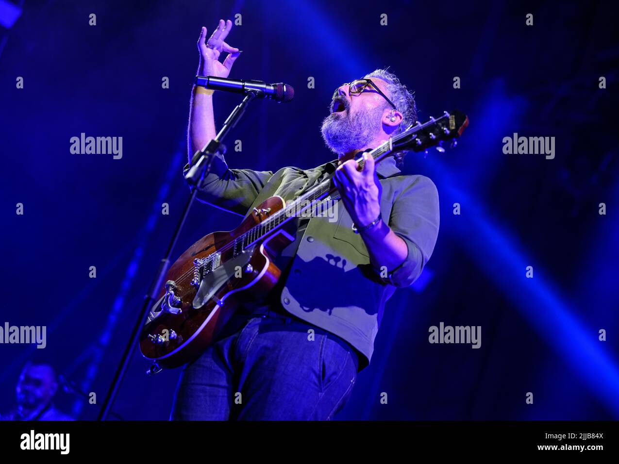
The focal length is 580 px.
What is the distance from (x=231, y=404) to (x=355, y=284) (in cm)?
68

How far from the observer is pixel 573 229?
12.8 ft

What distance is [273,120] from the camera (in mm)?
4329

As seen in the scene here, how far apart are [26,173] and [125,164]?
2.54 ft

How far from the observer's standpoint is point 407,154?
410 centimetres

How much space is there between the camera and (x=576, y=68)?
3.95 m

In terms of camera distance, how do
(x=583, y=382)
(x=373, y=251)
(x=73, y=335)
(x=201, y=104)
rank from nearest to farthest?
(x=373, y=251), (x=201, y=104), (x=583, y=382), (x=73, y=335)

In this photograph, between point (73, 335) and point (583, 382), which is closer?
point (583, 382)

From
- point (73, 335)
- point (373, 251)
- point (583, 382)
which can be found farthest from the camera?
point (73, 335)

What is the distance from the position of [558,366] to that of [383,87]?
7.46 ft

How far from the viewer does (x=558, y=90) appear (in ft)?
12.9

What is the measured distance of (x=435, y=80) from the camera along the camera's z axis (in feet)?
13.5

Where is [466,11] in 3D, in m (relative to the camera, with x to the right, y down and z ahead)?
(1.12, -1.57, 4.10)

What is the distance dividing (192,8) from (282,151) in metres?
1.34

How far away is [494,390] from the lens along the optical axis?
13.1ft

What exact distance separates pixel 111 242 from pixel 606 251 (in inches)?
139

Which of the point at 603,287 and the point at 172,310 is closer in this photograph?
the point at 172,310

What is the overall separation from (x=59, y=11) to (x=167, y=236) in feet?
6.25

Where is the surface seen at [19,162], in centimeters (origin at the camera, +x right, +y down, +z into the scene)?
(-225, -54, 447)

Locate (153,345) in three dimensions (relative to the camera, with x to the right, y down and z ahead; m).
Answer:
(-0.66, 0.48, 2.46)

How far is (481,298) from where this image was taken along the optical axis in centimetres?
404

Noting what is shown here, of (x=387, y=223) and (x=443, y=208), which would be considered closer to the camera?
(x=387, y=223)

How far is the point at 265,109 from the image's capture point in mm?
4376
